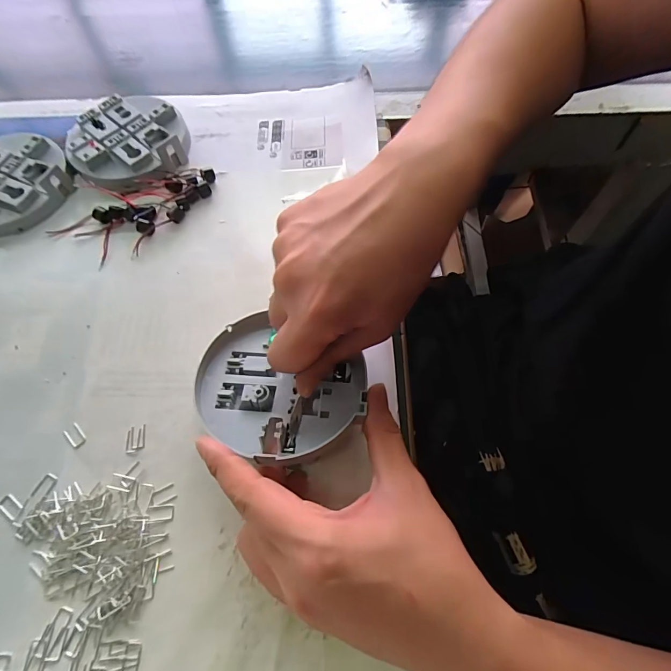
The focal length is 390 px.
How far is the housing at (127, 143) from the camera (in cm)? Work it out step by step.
Endpoints: (64, 143), (190, 143)
Actual size ≈ 11.2 cm
Size in pixels = 190 − 64 = 126 px
Distance from the camera = focal length × actual size ÷ size in pixels = 390 × 11.2 ÷ 126 = 34.7 cm
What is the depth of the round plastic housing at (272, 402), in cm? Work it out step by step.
Endpoints: (194, 388), (367, 388)
Actual size ≈ 10.6 cm
Size in pixels = 367 − 194 = 173 px
Distance from the camera = focal length × actual size ÷ size in pixels = 390 × 10.6 ÷ 173 = 23.9 cm
